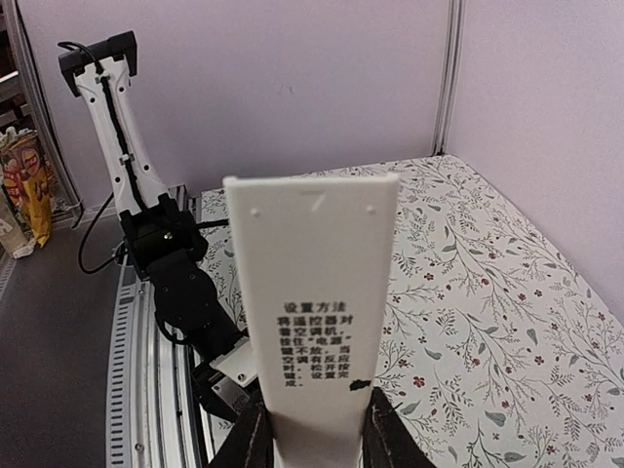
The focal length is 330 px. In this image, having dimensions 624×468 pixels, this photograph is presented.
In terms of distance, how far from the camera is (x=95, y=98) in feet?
0.91

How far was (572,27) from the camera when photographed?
40.6 cm

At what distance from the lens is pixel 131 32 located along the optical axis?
0.28m

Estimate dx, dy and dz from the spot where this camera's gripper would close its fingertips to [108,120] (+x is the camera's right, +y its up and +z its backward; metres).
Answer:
(-0.212, 0.167, -0.192)

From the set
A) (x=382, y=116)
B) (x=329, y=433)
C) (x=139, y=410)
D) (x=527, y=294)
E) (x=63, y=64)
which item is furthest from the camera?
(x=382, y=116)

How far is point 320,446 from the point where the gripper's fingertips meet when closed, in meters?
0.01

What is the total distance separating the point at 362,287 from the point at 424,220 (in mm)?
639

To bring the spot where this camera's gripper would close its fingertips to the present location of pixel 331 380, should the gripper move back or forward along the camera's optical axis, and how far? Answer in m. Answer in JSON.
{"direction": "back", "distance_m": 0.021}

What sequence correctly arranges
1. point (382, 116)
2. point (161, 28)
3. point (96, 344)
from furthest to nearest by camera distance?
point (382, 116) → point (161, 28) → point (96, 344)

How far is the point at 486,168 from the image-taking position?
2.552 feet

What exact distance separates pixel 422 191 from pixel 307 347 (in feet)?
2.41

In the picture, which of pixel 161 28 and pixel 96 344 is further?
pixel 161 28

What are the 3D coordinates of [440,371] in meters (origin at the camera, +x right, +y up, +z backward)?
(0.174, -0.193, -0.408)

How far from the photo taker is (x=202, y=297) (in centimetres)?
27.6

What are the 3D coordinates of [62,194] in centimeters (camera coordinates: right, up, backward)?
(-63.1, 9.3, -67.1)

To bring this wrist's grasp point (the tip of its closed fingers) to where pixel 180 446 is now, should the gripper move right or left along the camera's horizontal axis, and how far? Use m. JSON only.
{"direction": "left", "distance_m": 0.167}

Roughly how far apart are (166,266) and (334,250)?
247 mm

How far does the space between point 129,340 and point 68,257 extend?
31.0cm

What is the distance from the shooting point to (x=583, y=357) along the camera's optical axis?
386 mm

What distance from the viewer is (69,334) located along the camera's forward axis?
0.45 m

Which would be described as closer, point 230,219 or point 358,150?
point 230,219

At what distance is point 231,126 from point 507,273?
0.67m

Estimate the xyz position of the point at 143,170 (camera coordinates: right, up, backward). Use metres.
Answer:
(-0.177, 0.064, -0.313)

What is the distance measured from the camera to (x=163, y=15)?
1.755 feet

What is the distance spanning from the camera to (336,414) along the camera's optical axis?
0.259ft

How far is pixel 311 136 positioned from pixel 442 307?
53.1cm

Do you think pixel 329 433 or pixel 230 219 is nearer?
pixel 230 219
